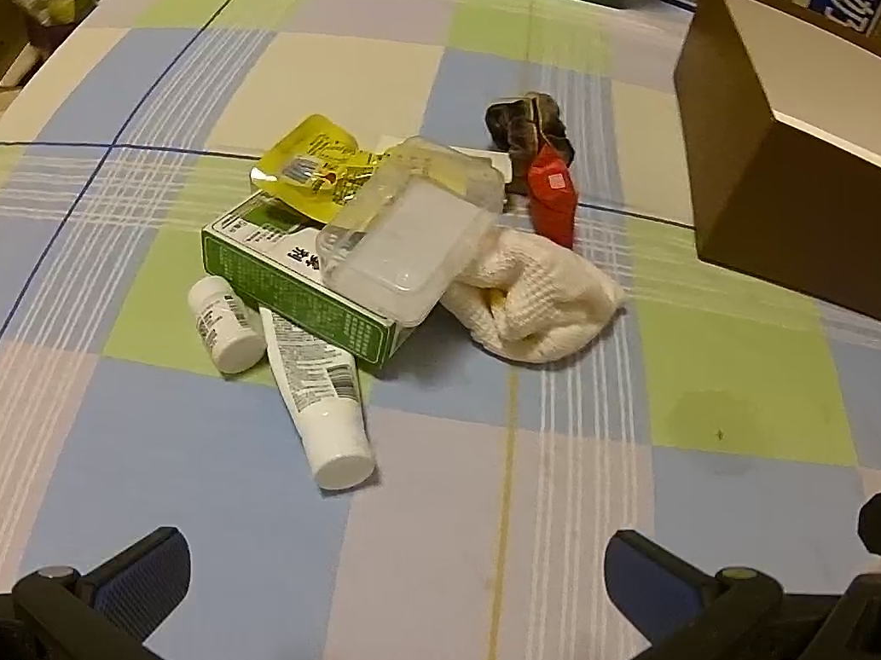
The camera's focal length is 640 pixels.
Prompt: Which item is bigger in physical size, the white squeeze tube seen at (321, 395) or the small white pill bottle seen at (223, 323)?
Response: The white squeeze tube.

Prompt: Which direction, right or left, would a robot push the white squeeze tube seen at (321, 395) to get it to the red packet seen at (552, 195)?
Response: Right.

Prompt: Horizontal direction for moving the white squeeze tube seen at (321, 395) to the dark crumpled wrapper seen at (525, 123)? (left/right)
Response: Right.

